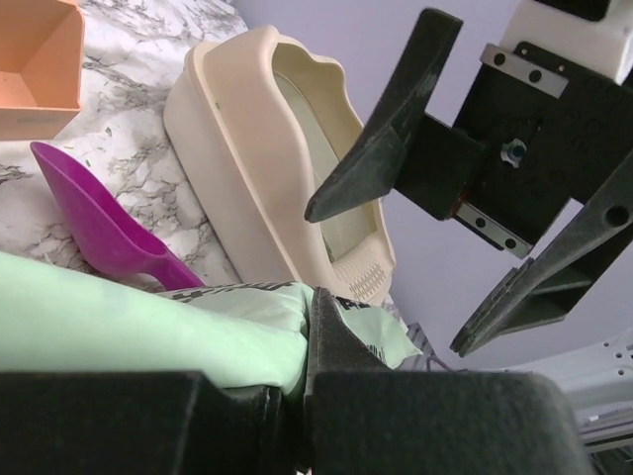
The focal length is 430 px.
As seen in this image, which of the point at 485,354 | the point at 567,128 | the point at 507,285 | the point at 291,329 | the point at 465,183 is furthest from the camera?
the point at 485,354

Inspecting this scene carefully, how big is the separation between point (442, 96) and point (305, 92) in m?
0.270

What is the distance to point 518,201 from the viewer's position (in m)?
0.226

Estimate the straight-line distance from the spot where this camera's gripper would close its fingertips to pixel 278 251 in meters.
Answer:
0.273

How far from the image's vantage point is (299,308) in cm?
12.1

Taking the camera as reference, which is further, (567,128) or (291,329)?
(567,128)

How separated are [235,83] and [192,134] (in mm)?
72

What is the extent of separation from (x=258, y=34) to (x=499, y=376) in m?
0.456

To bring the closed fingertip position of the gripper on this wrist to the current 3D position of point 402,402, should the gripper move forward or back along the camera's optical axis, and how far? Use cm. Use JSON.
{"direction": "back", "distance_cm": 11.6}

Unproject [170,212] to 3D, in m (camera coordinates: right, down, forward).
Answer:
(-0.148, -0.026, 0.440)

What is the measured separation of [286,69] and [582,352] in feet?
1.665

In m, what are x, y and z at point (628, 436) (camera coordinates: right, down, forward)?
(0.460, 0.294, 0.607)

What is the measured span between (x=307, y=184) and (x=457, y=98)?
0.464 metres

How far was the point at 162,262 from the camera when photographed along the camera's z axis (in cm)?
34.8

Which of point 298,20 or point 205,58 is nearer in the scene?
point 205,58

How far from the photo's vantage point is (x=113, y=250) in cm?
31.4

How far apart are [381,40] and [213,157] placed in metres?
0.493

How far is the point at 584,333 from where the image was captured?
0.734 meters

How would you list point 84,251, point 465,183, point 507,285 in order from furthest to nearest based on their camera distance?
point 84,251
point 465,183
point 507,285

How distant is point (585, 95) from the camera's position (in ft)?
0.604

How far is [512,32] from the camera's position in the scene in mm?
208

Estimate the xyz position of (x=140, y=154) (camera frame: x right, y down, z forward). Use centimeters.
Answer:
(-17.9, -8.4, 44.4)

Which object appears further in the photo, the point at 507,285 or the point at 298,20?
the point at 298,20

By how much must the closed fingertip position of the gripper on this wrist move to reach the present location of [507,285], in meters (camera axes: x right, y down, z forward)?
(0.079, -0.001, 0.019)

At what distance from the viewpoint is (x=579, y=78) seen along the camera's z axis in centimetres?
18.5

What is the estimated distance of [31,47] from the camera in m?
0.344

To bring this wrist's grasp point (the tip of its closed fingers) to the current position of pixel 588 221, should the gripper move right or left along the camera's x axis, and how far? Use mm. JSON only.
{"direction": "right", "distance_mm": 112}
